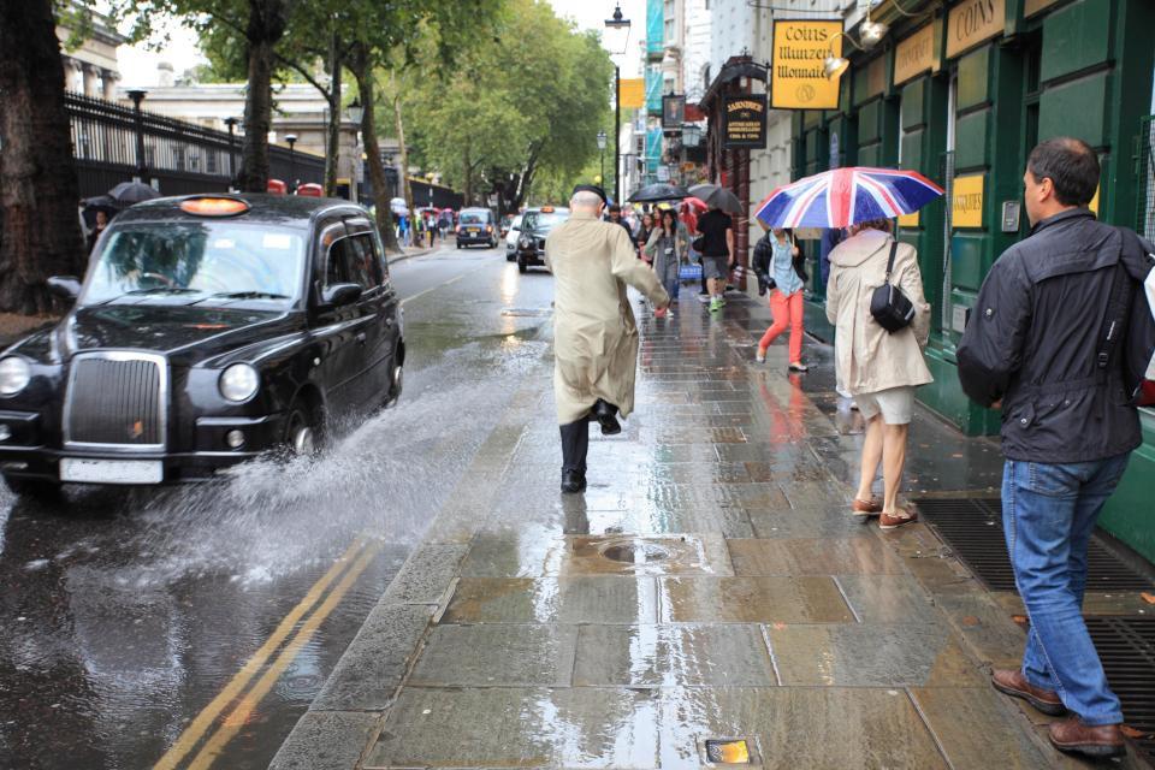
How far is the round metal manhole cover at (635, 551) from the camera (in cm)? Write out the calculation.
Edges: (601, 552), (668, 552)
True span ≈ 35.0 cm
Span in the image = 668 − 601 = 67 px
Focal length ≈ 1140 px
Distance = focal length × true span ÷ span in the image = 1140 × 35.0 ÷ 67 = 595.5 cm
